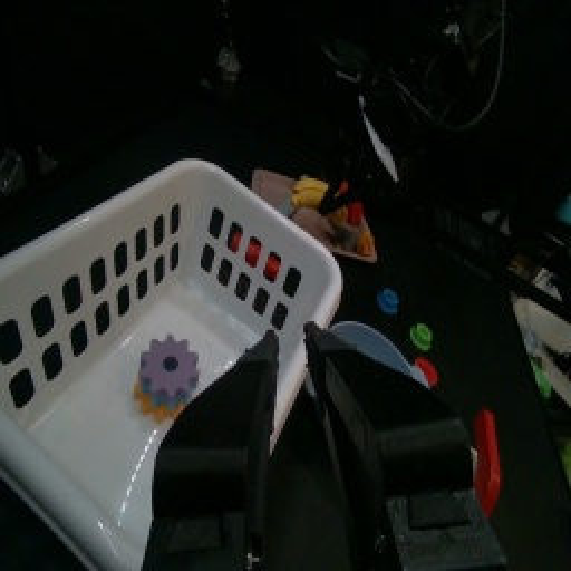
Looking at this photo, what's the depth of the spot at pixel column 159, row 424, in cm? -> approx. 33.3 centimetres
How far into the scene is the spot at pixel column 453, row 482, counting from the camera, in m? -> approx. 0.062 metres
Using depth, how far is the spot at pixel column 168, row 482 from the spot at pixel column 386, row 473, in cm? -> approx. 3.9 centimetres
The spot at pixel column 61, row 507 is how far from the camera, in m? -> approx. 0.170 metres
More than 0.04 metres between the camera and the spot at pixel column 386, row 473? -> yes
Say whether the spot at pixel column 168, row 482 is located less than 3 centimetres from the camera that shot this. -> no
